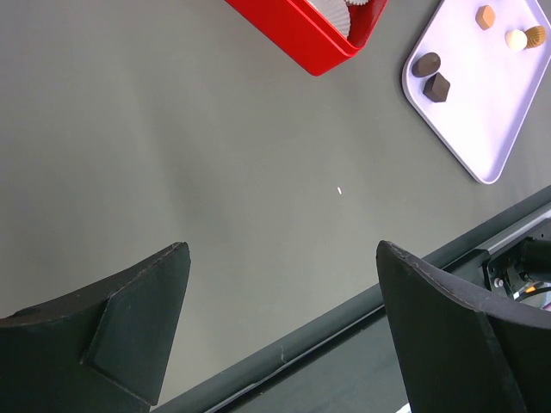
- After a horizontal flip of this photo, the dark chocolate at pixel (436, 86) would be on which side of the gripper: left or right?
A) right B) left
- B
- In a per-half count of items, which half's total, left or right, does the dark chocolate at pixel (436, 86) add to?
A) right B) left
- A
